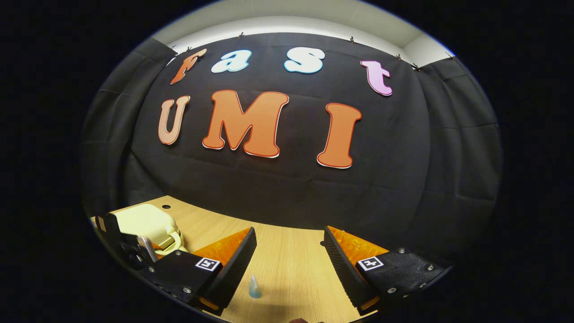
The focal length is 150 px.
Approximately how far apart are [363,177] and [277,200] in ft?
1.356

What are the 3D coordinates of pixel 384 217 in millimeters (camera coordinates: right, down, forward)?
(525, 326, 623)

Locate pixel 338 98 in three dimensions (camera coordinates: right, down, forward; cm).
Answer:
(21.8, -33.6, 55.1)

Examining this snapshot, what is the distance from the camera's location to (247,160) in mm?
594

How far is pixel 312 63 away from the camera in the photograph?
53.1cm

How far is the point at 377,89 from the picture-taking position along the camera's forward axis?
1.721ft

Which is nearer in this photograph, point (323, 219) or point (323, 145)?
point (323, 145)

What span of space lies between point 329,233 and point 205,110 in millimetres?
731

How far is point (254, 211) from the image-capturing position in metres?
0.648

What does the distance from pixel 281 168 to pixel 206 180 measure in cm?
37.6

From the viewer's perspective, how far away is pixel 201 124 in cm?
57.2

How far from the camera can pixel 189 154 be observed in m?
0.594

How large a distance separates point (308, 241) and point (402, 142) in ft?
2.336

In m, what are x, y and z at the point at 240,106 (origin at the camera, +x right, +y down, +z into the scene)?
(-0.216, -0.296, 0.558)

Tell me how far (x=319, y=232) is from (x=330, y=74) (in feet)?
2.891

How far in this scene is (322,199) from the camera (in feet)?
2.044

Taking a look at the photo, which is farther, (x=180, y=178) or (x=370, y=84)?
(x=180, y=178)

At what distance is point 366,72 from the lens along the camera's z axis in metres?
0.518

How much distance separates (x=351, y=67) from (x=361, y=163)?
0.562 m

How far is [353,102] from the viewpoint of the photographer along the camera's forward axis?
55.1cm
